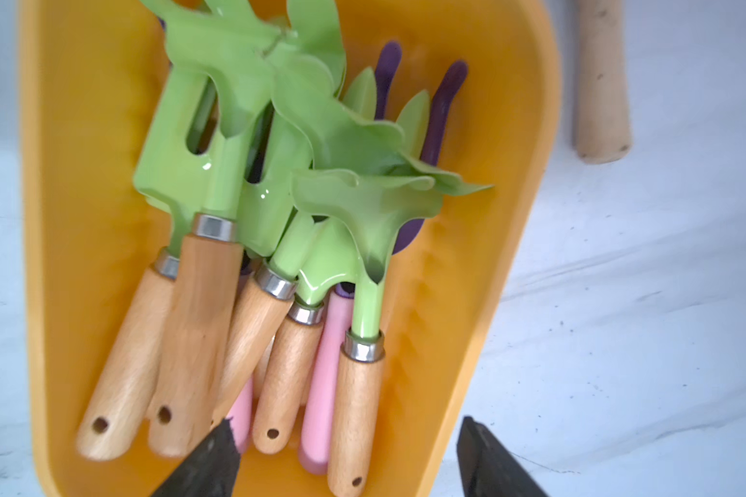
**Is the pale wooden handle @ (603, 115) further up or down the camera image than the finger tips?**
The pale wooden handle @ (603, 115) is further up in the camera image.

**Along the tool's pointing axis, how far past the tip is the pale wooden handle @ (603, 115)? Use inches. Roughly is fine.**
Still 4 in.

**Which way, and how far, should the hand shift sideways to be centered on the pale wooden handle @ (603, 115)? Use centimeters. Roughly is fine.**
12 cm to the right, more or less.

